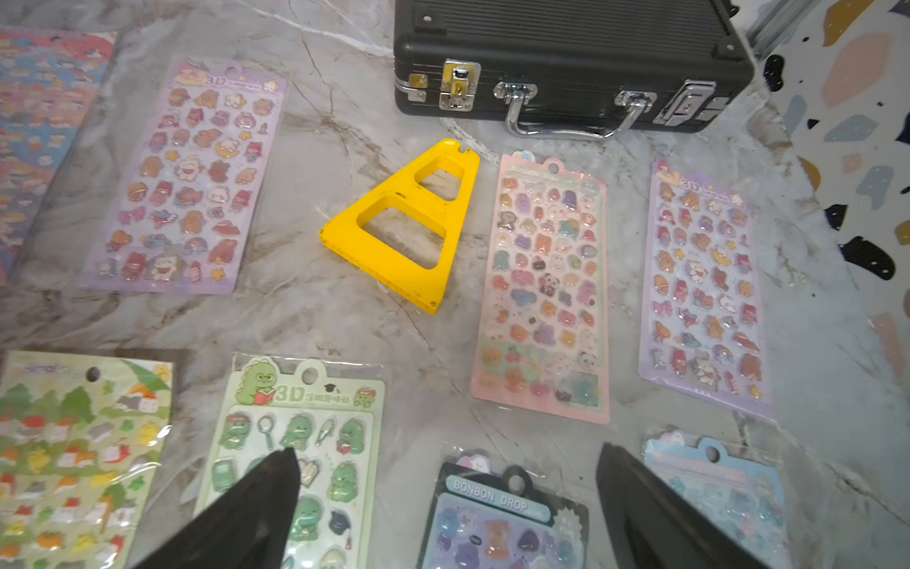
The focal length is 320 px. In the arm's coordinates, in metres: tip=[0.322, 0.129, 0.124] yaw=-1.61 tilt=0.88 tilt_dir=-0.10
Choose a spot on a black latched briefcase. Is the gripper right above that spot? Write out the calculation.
Black latched briefcase: at (566, 53)
Going straight down, the gripper lands at: (435, 449)
Gap right in the image ≈ 0.090 m
Gap up in the image ≈ 0.256 m
Image right, in the arm's axes = (cos(yaw), sin(yaw)) = (cos(-1.61), sin(-1.61)) = (-0.039, -0.999)
Image up, in the arm's axes = (-sin(yaw), cos(yaw)) = (0.999, -0.039)
Move = gap right × image right + gap up × image up = 0.090 × (-0.039, -0.999) + 0.256 × (0.999, -0.039) = (0.252, -0.100) m
Goal = tip + move = (0.322, 0.129) + (0.252, -0.100) = (0.574, 0.029) m
Length of the move = √(0.252² + (-0.100)²) = 0.271 m
Lined up (within 0.02 m)? 0.271 ≥ 0.02, so no
